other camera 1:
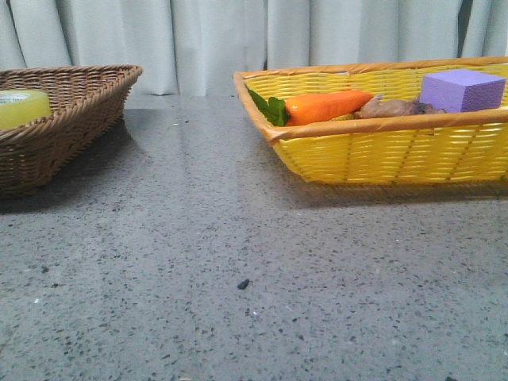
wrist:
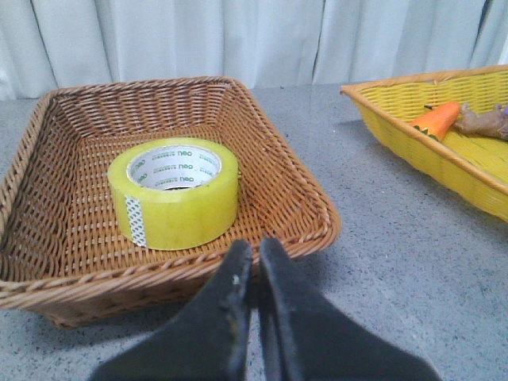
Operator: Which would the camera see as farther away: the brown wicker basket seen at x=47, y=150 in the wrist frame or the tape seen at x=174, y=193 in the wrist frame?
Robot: I think the brown wicker basket.
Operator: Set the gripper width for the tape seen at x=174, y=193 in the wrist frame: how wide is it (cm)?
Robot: It's about 10.3 cm across.
